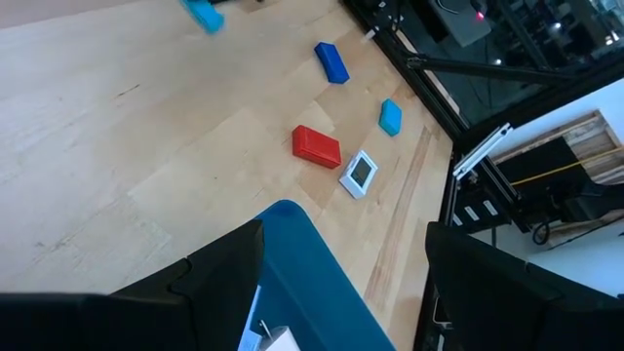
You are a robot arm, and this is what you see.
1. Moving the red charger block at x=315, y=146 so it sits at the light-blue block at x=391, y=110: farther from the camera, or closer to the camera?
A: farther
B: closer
A
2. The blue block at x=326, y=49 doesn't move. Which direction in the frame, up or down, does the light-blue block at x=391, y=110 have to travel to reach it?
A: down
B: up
B
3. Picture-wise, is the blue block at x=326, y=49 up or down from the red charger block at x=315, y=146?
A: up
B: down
A
